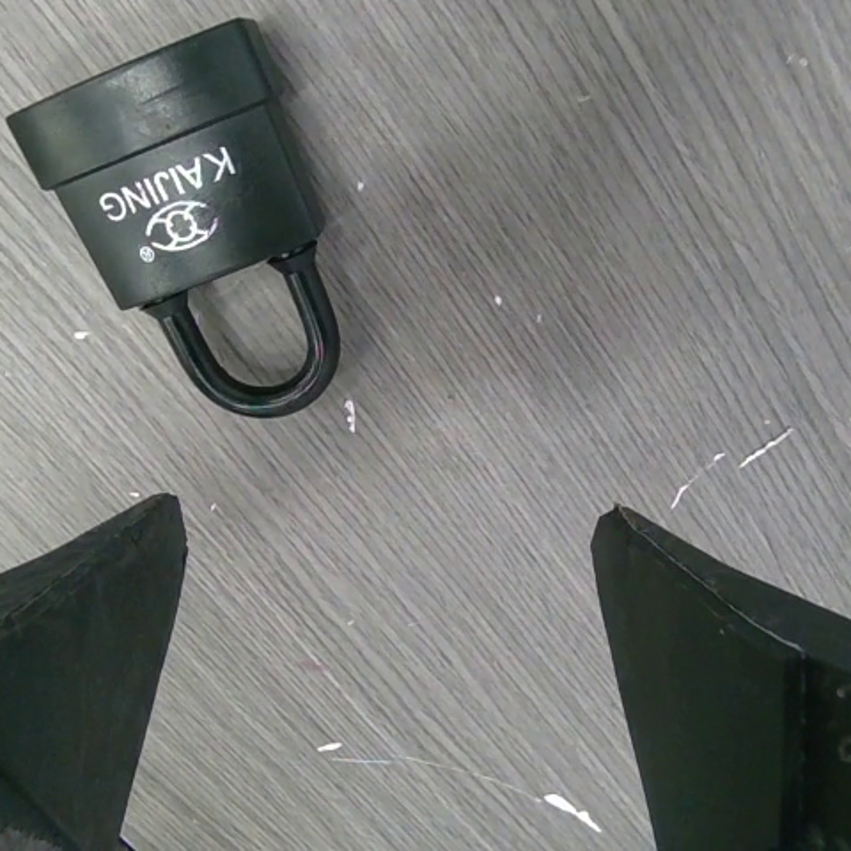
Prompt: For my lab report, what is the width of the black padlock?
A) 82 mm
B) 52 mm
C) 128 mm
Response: B

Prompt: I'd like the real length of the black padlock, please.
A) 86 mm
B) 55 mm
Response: A

